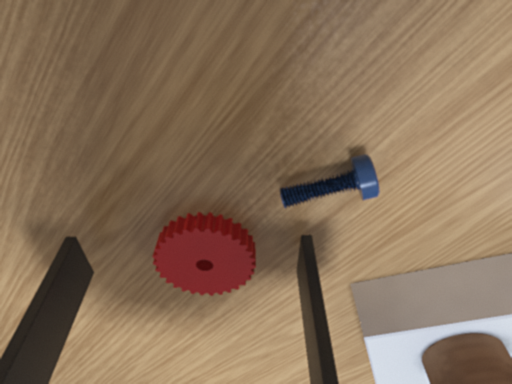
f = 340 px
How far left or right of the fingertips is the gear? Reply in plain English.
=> About 0.6cm to the right.
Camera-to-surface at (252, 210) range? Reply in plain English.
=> That's 13.7cm.
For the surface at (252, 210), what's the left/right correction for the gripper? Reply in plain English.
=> It comes to 2.5cm to the right.
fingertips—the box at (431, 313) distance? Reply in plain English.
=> I estimate 10.2cm.
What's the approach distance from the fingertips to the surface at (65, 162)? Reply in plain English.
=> About 1.0cm, forward only.
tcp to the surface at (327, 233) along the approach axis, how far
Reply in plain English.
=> I'd say 0.7cm.
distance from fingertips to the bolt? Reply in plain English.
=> About 7.0cm straight-line.
